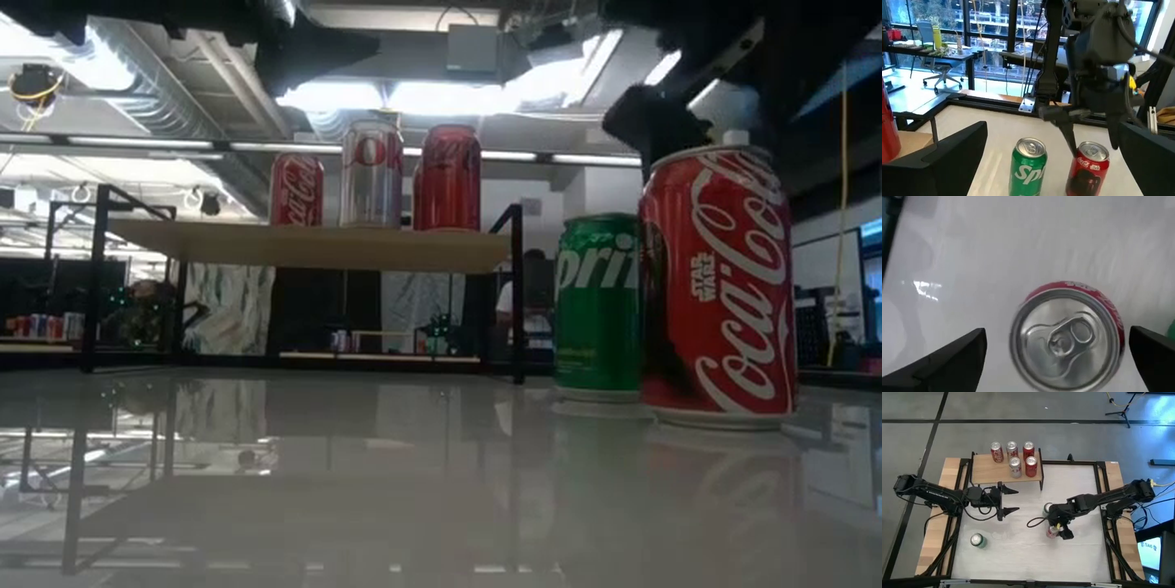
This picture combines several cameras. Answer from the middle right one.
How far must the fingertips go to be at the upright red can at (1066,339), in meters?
About 0.007m
